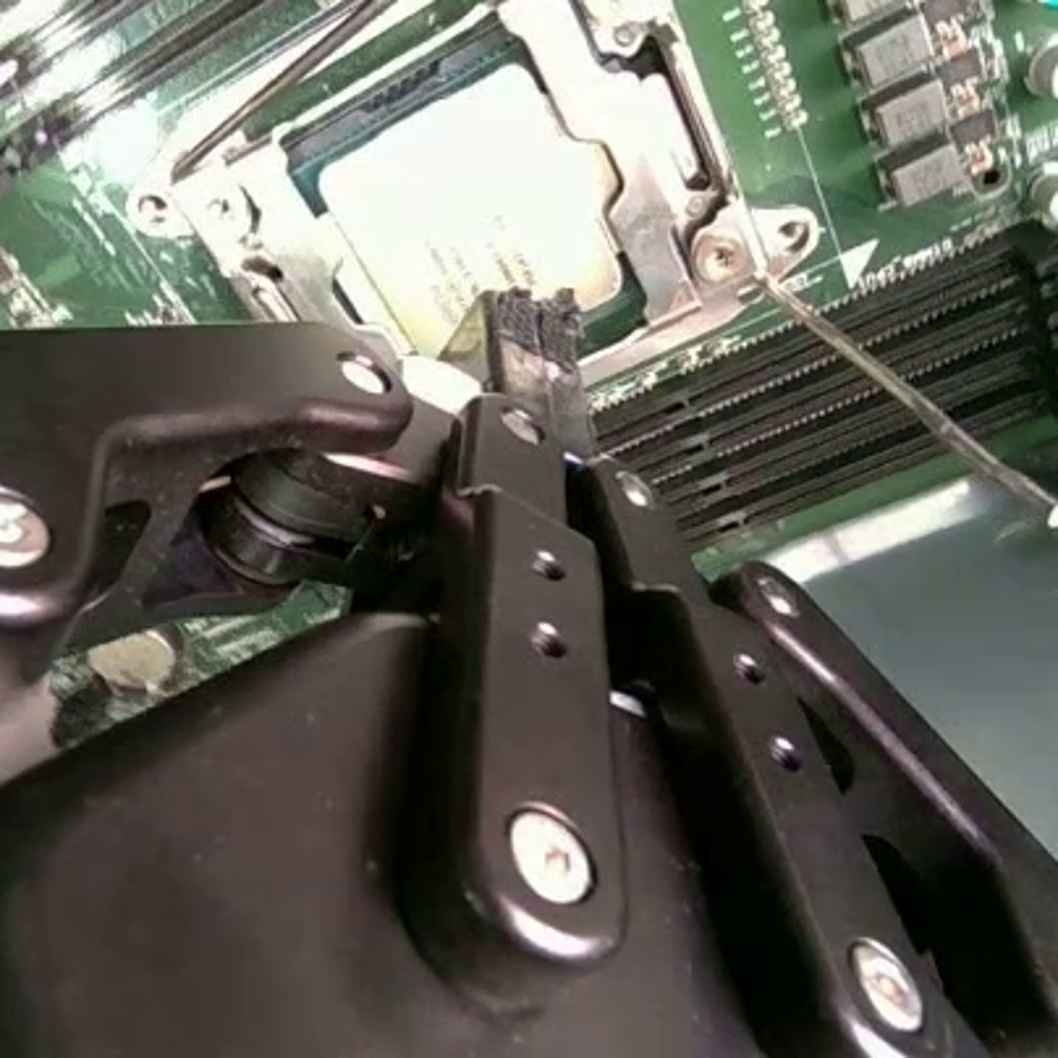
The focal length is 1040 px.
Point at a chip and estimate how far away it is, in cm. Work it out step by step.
Position in the image: (886, 56)
Edge pixels: (857, 67), (929, 36)
Size in pixels = √((929 - 857)² + (67 - 36)²) = 78 px
Actual size ≈ 1.1 cm
Depth = focal length · actual size / size in pixels = 1040 · 1.1 / 78 = 14.7 cm
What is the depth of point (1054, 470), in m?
0.20
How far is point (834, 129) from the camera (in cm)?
16.6
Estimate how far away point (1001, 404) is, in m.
0.19
